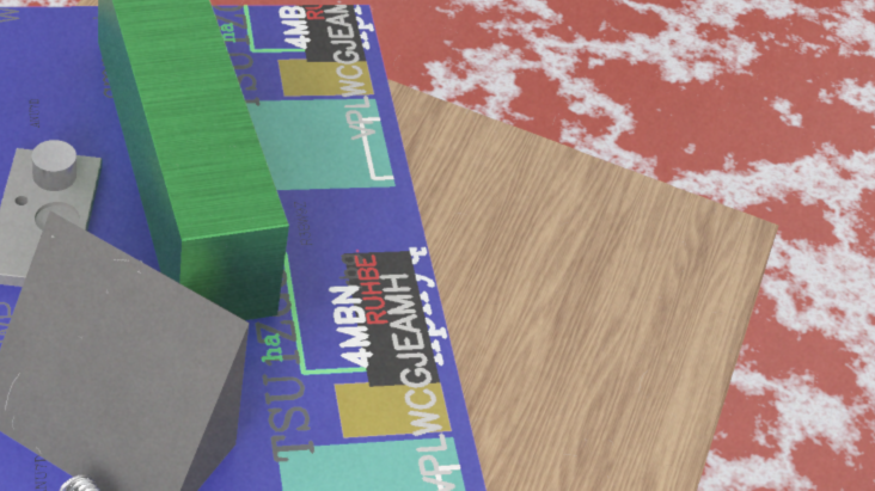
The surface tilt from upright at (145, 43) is 90°.
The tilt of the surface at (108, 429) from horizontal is 58°.
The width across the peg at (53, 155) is 0.03 metres.
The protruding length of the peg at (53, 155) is 0.02 metres.
